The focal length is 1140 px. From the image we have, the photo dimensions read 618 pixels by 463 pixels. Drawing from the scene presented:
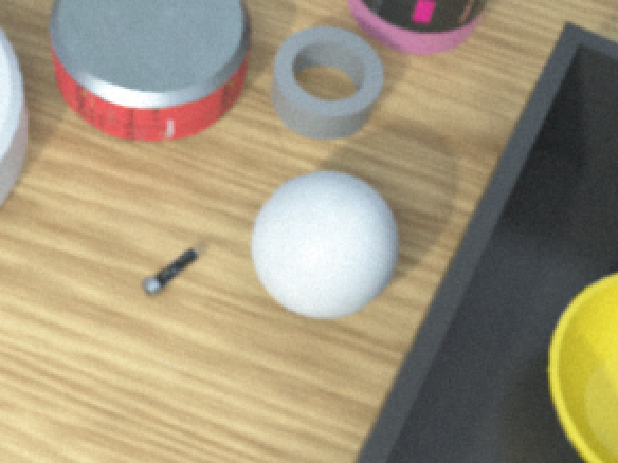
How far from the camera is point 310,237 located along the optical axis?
414 mm

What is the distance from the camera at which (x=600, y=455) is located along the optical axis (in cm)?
43.3

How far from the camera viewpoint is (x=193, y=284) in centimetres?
45.9

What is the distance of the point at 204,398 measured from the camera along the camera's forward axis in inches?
17.19

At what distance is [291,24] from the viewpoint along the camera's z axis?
20.73 inches

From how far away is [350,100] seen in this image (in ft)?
1.598

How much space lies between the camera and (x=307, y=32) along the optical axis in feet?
1.645

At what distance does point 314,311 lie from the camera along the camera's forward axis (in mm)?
430
